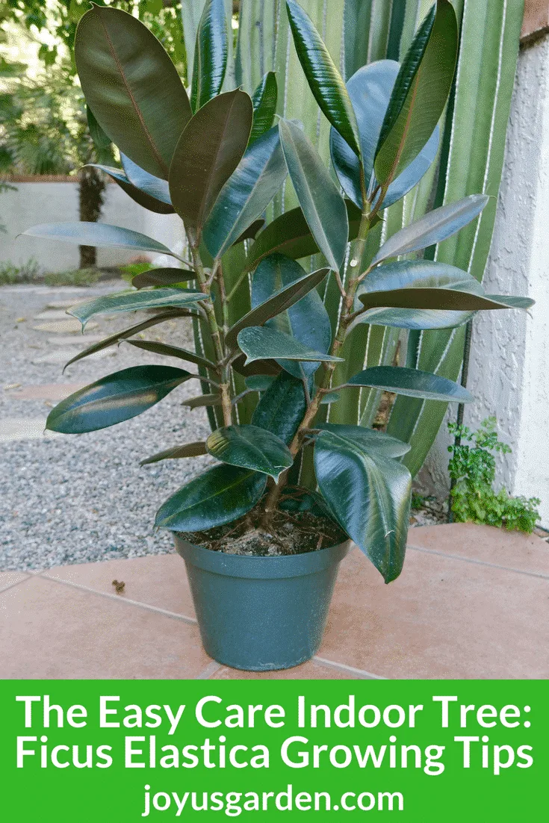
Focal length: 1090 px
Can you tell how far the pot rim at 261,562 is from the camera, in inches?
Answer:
62.7 inches
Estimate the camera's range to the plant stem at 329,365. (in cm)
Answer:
159.6 centimetres
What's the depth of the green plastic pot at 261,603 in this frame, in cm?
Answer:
163.5 centimetres
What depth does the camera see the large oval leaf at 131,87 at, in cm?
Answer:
143.7 centimetres
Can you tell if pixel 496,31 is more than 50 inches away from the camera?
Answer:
Yes
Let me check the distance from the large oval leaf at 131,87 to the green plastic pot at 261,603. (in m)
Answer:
0.763 metres
